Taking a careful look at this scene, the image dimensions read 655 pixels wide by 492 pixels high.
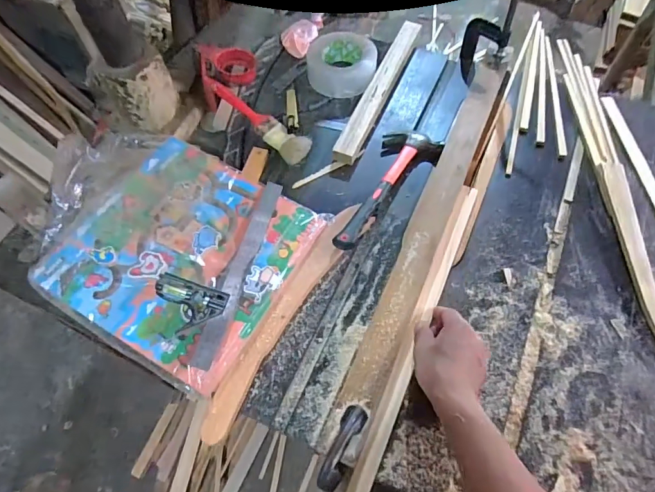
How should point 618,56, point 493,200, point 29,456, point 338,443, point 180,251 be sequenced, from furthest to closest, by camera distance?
point 618,56 > point 29,456 > point 493,200 > point 180,251 > point 338,443

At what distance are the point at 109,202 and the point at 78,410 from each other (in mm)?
1032

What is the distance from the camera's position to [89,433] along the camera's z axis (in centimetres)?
133.0

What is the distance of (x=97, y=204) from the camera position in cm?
64.5

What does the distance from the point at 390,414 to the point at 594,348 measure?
0.287m

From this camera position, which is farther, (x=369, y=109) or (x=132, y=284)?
(x=369, y=109)

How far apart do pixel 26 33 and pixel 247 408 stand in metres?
1.794

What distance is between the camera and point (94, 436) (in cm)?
132.6

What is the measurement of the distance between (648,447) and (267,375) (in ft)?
1.533

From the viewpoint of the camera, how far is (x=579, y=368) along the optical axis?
1.821ft

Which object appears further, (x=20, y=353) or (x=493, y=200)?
(x=20, y=353)

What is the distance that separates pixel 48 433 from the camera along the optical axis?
134.6 cm

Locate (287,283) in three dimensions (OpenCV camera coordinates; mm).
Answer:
(-57, 53, 607)

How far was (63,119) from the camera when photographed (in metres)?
1.843

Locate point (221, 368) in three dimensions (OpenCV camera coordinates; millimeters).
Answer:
(-135, 157, 549)

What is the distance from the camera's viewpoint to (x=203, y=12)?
0.951 meters

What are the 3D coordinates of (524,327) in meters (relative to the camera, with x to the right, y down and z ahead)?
(0.268, 0.110, 0.586)

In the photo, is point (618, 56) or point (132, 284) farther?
point (618, 56)

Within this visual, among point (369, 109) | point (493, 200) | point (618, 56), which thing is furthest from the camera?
point (618, 56)

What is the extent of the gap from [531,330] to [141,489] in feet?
4.116

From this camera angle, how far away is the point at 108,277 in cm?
58.9

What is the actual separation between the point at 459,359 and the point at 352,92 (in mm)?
544

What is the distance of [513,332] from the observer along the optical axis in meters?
0.582
